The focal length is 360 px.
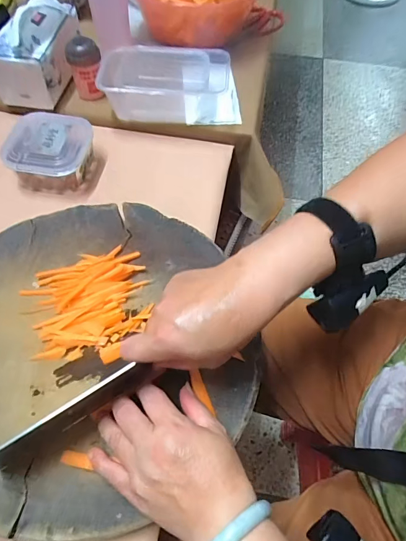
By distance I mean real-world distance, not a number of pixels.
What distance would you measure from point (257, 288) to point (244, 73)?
67.5 cm

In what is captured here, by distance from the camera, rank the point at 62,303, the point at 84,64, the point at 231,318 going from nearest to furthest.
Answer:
the point at 231,318 → the point at 62,303 → the point at 84,64

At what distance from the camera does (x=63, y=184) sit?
0.530 meters

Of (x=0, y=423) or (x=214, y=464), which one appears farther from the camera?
(x=0, y=423)

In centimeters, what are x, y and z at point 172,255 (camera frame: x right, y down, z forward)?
(-3.8, -1.6, 43.7)

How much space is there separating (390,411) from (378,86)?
2315 mm

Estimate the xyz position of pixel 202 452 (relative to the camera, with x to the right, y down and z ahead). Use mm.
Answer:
(-1, 140, 266)

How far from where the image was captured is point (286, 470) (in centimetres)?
95.9

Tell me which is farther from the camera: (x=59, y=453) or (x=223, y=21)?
(x=223, y=21)

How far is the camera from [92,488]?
29.8 centimetres

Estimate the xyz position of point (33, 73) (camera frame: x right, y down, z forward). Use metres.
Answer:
(-0.252, -0.290, 0.553)

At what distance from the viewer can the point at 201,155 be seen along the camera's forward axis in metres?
0.630

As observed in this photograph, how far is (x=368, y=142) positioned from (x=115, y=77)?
1553 mm

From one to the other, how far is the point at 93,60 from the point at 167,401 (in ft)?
1.745

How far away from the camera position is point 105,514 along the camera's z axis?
289 millimetres

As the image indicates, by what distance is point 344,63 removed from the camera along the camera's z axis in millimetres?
2271

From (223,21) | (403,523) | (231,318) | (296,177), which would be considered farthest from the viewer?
(296,177)

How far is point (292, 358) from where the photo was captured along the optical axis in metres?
0.463

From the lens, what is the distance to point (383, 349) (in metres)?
0.435

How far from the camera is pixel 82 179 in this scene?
0.529 m

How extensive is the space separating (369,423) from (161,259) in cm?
28.9

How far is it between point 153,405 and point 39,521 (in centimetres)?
13.6

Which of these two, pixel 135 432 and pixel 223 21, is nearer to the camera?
pixel 135 432
